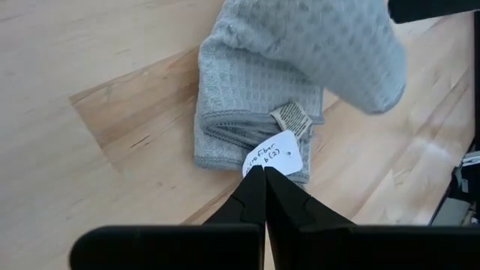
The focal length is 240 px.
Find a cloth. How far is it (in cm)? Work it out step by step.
Pixel: (287, 48)
Edge pixels: (199, 84), (405, 84)
Span in pixels = 405 − 199 = 206 px
Real span ≈ 12.0 cm
Distance = focal length × real span ÷ span in pixels = 240 × 12.0 ÷ 206 = 14.0 cm
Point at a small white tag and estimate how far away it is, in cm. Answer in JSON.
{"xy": [292, 118], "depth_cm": 16.6}
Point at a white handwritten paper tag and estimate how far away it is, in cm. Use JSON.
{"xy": [275, 154], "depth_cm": 15.5}
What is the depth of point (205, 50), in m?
0.141
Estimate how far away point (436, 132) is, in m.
0.431
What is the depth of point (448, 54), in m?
0.431
